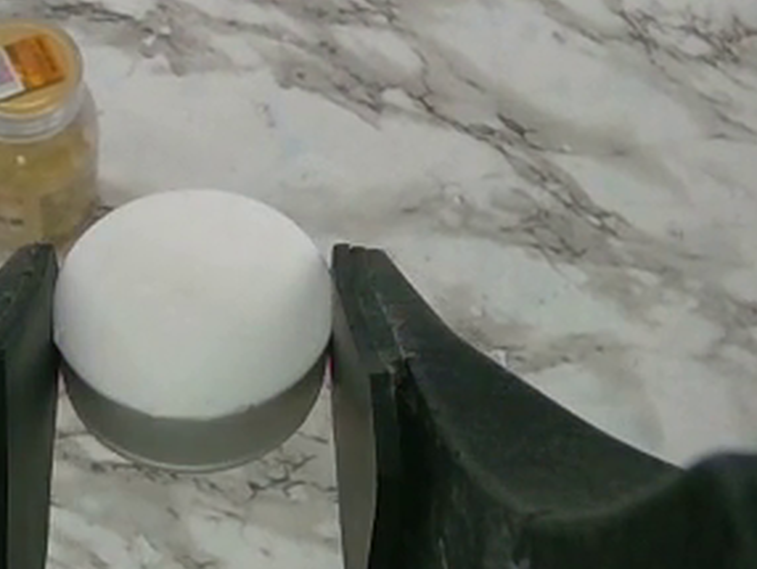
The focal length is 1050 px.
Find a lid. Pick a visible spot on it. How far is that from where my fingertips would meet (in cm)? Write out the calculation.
Where the fingertips would meet: at (200, 268), depth ≈ 14.9 cm
Lid: at (17, 67), depth ≈ 32.3 cm
Forward = object depth - fingertip depth = 32.3 - 14.9 = 17.4 cm
Right of the fingertips ≈ -6.5 cm
Down from the fingertips ≈ -4.1 cm
Total distance = √(forward² + right² + down²) = √(17.4² + (-6.5)² + (-4.1)²) = 19.0 cm
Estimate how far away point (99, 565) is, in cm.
33.9
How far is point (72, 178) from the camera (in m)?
0.35
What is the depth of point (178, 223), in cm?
14.8
